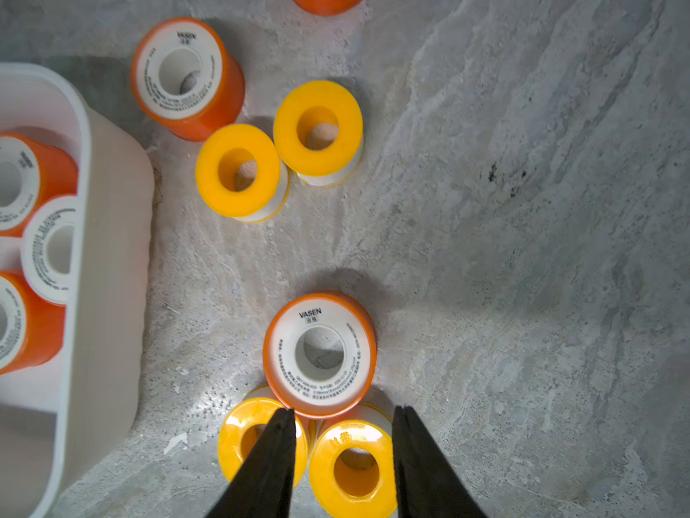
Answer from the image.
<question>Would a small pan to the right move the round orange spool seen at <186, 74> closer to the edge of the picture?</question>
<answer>Yes.</answer>
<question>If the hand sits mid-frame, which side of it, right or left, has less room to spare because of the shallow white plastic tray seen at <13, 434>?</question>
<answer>Left.</answer>
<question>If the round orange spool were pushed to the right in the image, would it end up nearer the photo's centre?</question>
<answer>Yes.</answer>
